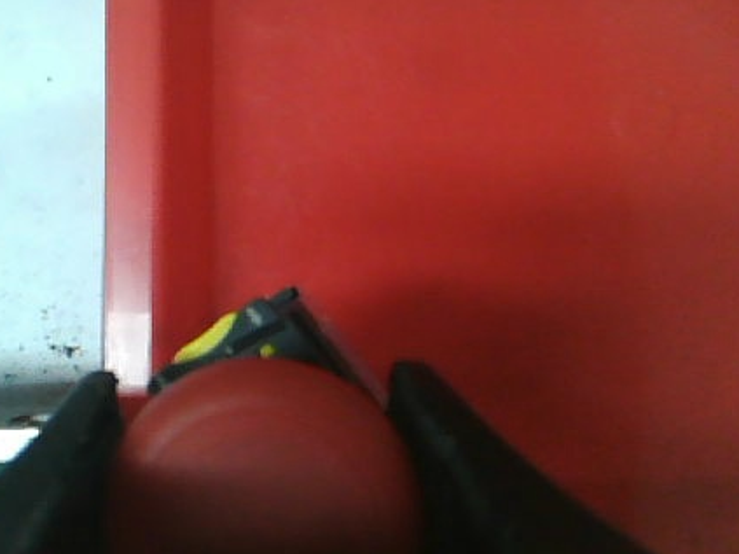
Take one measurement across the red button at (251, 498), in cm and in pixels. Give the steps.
Real size ≈ 3.2 cm
Endpoints: (112, 498), (416, 498)
Size in pixels = 416 - 112 = 304 px
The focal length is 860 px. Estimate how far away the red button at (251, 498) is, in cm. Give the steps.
Distance = focal length * real size / size in pixels = 860 * 3.2 / 304 = 9.1 cm
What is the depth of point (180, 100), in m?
0.21
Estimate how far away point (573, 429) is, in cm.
21.7
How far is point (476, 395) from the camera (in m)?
0.22
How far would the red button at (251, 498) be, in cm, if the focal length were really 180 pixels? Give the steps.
Distance = focal length * real size / size in pixels = 180 * 3.2 / 304 = 1.9 cm
